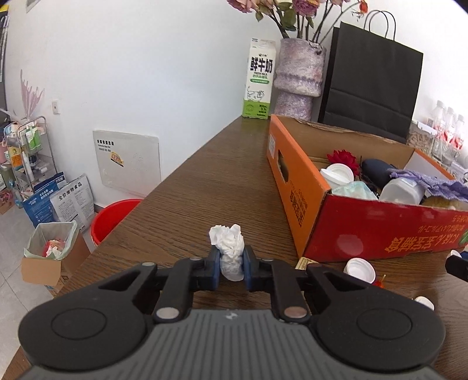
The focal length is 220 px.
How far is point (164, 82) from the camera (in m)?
0.695
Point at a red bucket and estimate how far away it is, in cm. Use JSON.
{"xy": [113, 218], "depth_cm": 91.0}
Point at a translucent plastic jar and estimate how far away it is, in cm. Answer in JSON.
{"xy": [402, 191], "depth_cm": 16.9}
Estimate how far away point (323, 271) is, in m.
0.086
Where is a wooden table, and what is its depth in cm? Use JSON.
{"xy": [205, 181], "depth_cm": 27.4}
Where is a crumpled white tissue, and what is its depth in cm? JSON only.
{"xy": [230, 248], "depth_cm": 13.1}
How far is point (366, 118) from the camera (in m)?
0.474
